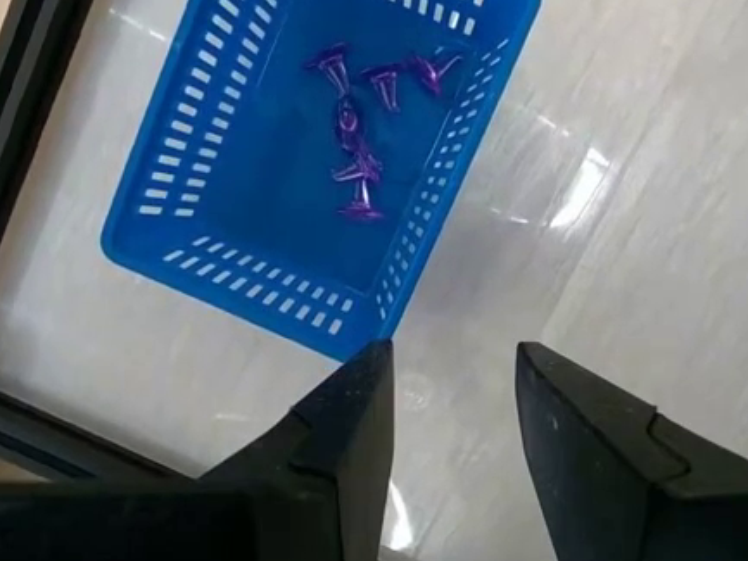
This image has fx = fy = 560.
Q1. The blue basket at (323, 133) — how far ahead of the fingertips along the approach axis?
A1. 6.2 inches

Q2. Shift the hand to face the blue basket: how much over and up or down?
A2. 1.9 inches left / 1.0 inches up

